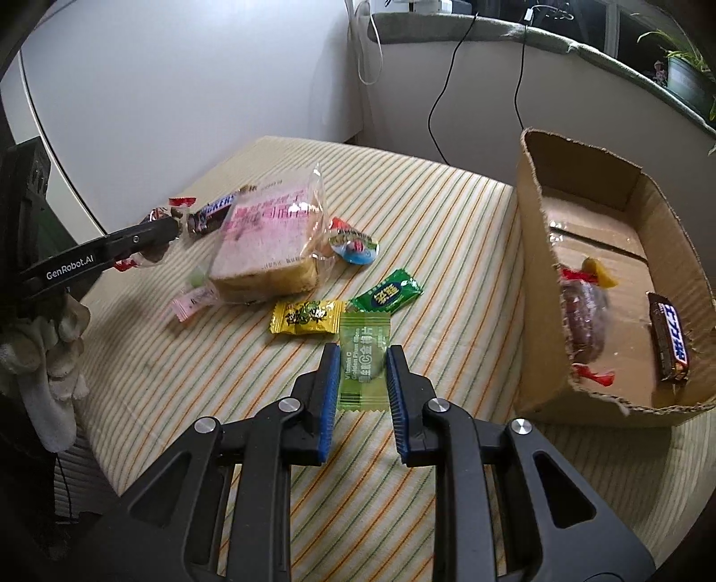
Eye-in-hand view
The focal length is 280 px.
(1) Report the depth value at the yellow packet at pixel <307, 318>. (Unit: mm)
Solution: 173 millimetres
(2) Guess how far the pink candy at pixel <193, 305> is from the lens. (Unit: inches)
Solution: 7.3 inches
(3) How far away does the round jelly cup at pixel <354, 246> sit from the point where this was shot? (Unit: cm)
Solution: 19.5 centimetres
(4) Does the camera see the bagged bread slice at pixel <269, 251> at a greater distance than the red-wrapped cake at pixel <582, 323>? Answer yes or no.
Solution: Yes
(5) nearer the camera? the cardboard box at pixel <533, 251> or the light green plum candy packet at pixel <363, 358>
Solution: The light green plum candy packet
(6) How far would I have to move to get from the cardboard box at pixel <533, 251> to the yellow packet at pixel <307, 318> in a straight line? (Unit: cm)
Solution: 15.7 centimetres
